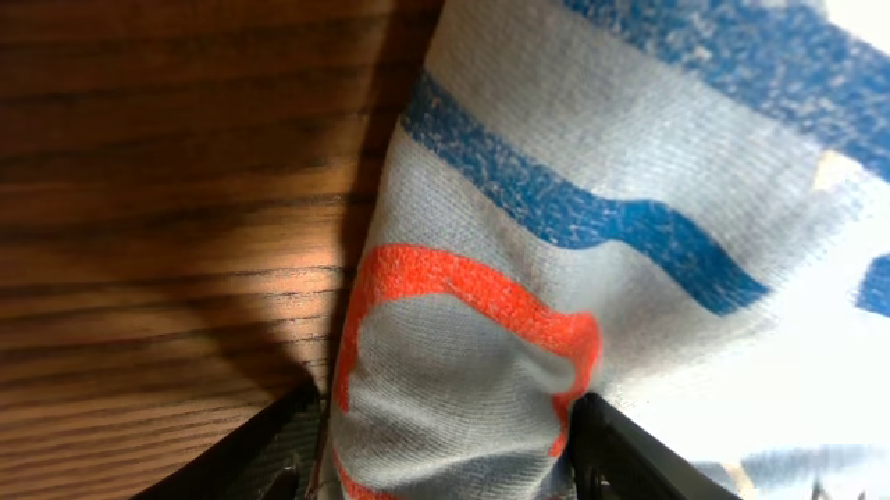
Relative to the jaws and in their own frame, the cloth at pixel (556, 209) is 2 cm right, 5 cm up and 1 cm back.
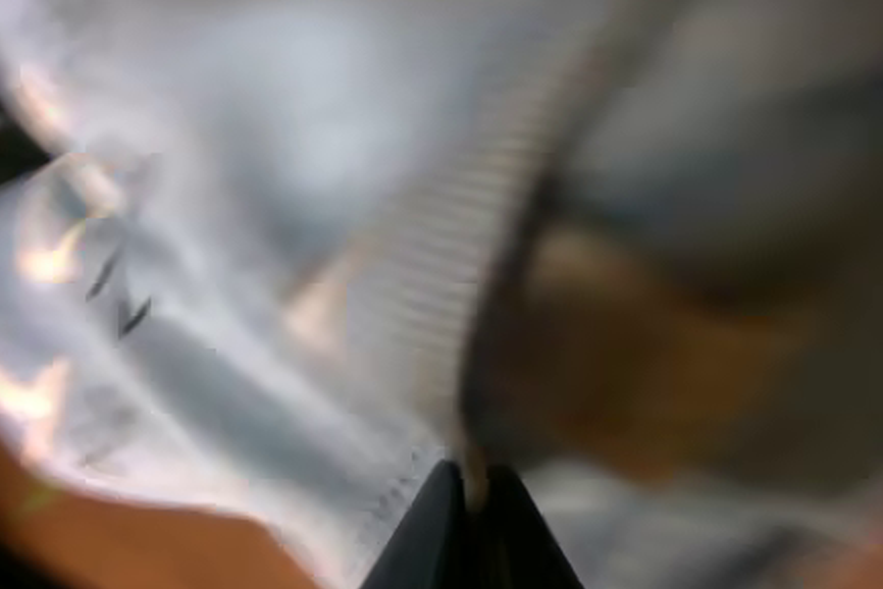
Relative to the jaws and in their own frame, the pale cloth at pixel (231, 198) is 6 cm left, 2 cm up and 8 cm forward.
